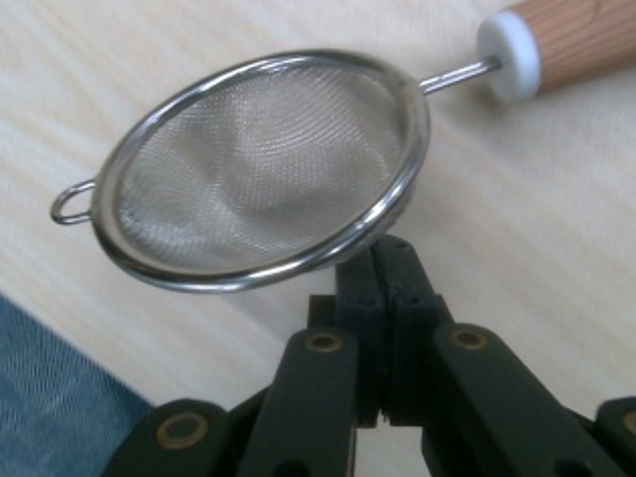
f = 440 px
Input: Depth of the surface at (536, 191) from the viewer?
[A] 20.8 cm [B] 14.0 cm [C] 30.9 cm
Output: B
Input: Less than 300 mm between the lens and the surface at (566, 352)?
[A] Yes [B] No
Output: A
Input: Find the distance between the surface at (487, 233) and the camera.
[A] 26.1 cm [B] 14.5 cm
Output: B
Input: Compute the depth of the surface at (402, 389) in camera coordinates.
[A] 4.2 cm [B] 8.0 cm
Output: B
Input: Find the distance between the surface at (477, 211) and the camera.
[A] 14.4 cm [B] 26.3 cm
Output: A
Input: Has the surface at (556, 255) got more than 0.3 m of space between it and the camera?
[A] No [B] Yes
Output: A
